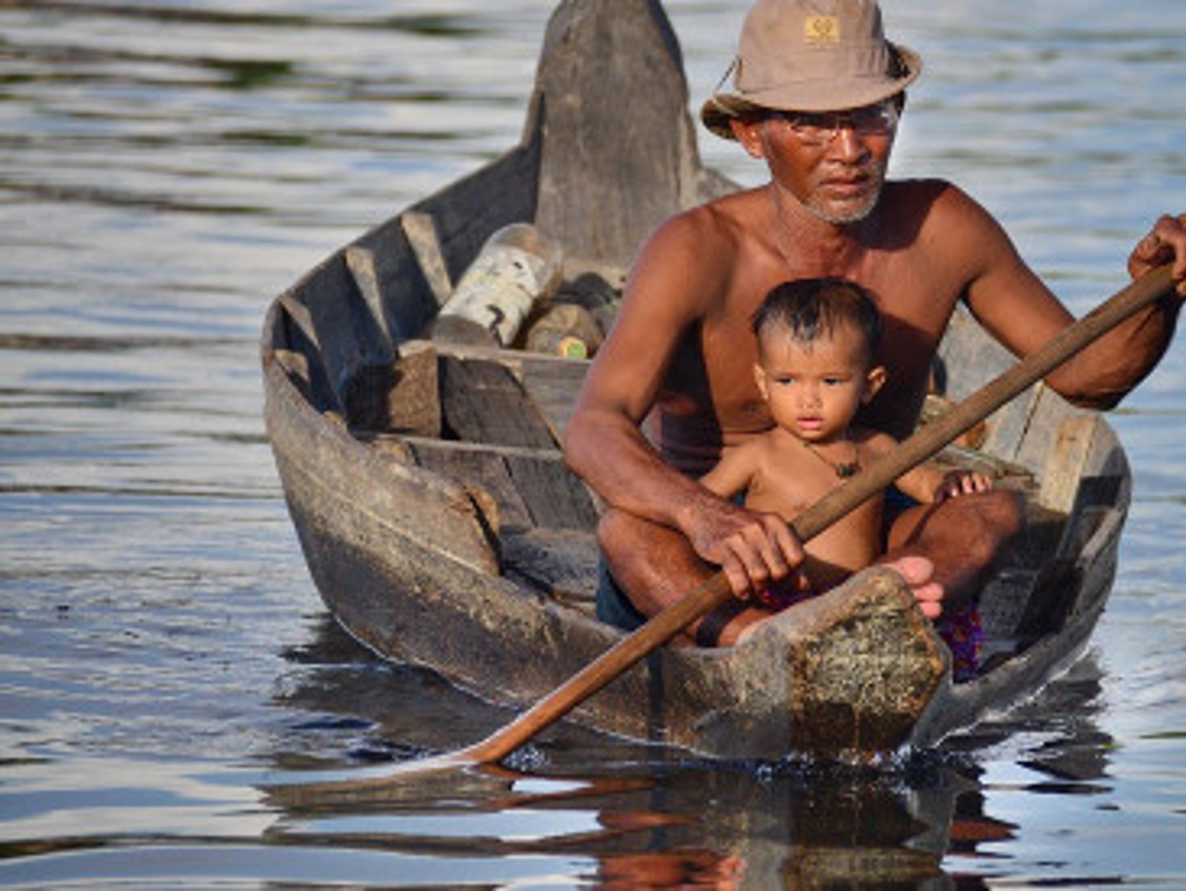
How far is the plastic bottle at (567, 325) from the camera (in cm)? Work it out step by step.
Edges: (521, 335), (604, 335)
True size ≈ 23.7 cm
Size in the image = 604 - 521 = 83 px
Focal length ≈ 5940 px
Depth = focal length × true size / size in the image = 5940 × 23.7 / 83 = 1696.1 cm
